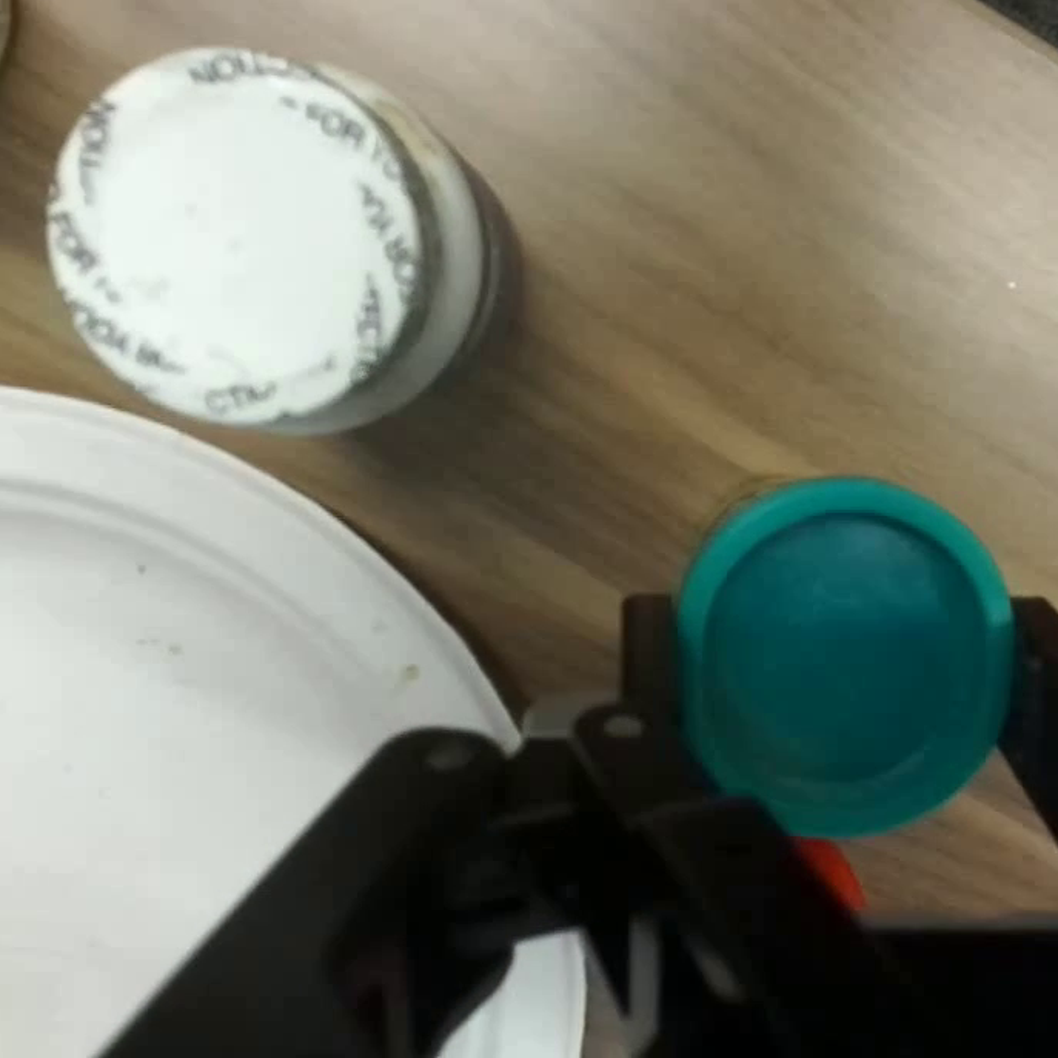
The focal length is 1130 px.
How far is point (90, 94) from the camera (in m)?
0.197
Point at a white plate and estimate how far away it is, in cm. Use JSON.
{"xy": [36, 659], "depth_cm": 21.3}
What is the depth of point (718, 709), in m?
0.164
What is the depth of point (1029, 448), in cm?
21.0
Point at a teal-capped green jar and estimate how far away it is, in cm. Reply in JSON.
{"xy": [844, 606], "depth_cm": 16.4}
